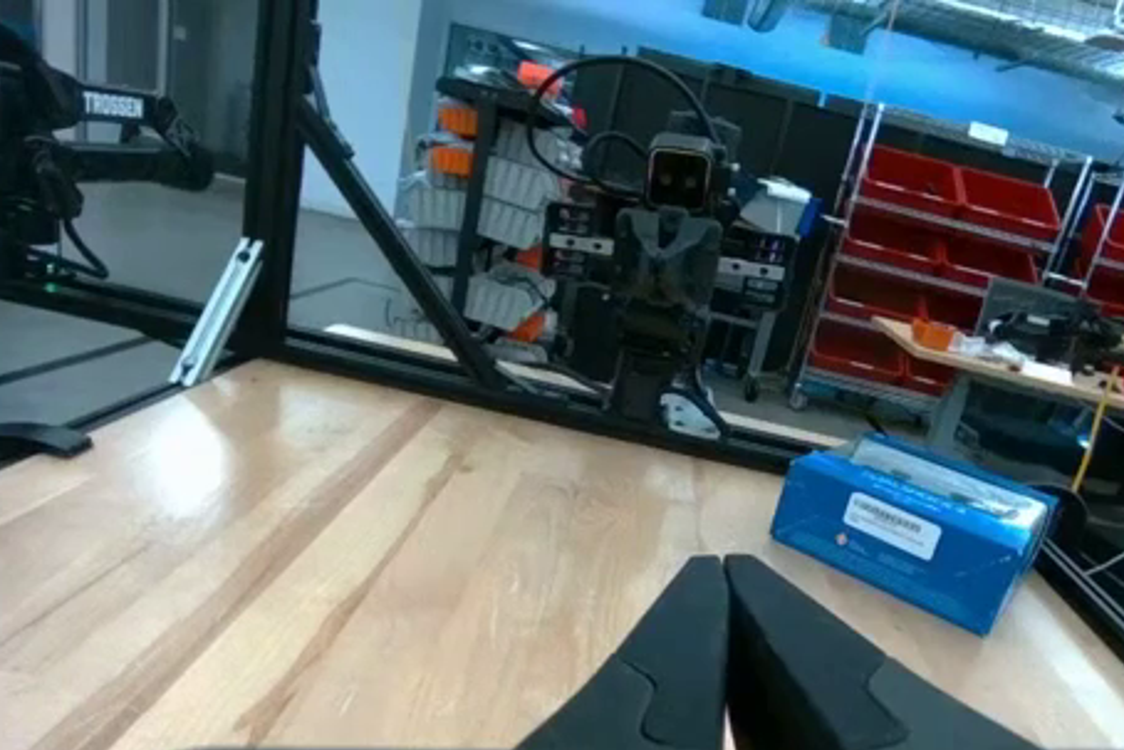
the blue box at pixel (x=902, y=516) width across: 0.167 meters
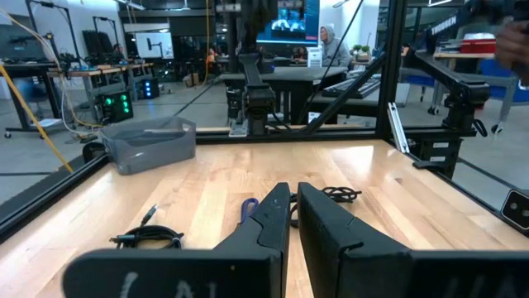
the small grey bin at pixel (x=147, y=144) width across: 0.186 meters
